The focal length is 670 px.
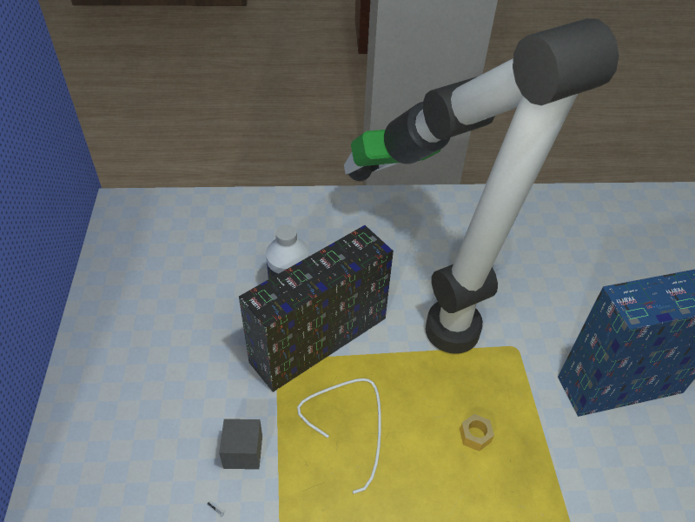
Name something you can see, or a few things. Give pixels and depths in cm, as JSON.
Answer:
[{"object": "nut", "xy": [479, 424], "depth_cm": 90.6}, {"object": "box", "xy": [316, 306], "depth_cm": 87.1}]

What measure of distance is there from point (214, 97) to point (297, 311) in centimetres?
216.3

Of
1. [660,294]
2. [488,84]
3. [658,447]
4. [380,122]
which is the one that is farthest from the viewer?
[380,122]

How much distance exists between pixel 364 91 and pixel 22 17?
6.833ft

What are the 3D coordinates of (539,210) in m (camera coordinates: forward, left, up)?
(1.194, -0.342, 0.090)

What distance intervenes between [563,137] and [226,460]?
225.0 centimetres

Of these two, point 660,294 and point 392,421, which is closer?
point 660,294

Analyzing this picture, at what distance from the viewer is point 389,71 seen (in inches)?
81.13

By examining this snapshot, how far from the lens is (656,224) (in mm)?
1179

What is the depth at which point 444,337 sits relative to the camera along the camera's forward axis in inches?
38.16

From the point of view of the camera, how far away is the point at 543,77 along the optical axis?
1.940ft

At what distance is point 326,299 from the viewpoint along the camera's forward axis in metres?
0.876

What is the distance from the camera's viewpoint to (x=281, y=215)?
1169 mm

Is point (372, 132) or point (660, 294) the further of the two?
point (372, 132)

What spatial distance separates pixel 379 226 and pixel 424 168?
1255mm

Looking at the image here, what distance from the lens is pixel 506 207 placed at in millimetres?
748

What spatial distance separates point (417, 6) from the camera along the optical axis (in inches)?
74.92

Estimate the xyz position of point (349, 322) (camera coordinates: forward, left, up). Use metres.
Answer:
(0.959, -0.003, -0.087)
